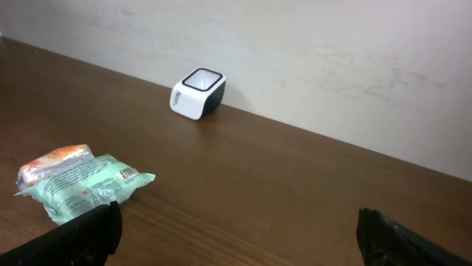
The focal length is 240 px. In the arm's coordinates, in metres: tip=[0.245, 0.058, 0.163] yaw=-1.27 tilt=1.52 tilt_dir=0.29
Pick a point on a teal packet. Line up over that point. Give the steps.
Teal packet: pixel (99, 181)
Where the gripper would land: below the image
Offset right in the image ≈ -0.137 m
Offset up in the image ≈ 0.149 m
Image right, in the arm's axes = (cos(yaw), sin(yaw)) = (cos(-1.27), sin(-1.27)) = (0.296, -0.955)
Image up, in the arm's axes = (-sin(yaw), cos(yaw)) = (0.955, 0.296)
Move = offset right × image right + offset up × image up = -0.137 × (0.296, -0.955) + 0.149 × (0.955, 0.296) = (0.102, 0.175) m
Goal = tip + move = (0.245, 0.058) + (0.102, 0.175) = (0.347, 0.233) m
Distance to move = √(0.102² + 0.175²) = 0.203 m
Lined up before the move (within 0.02 m)? 0.203 ≥ 0.02, so no
